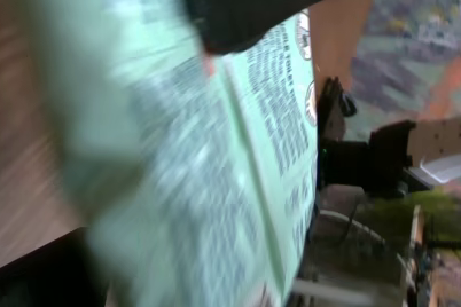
So is the green packet at (x=185, y=127) left of the fingers, or right of them?
left

From the gripper's perspective, how far above or below its aim is the green packet at (x=185, y=127)? Measure in inches. A rough figure will do.
up: 2 in

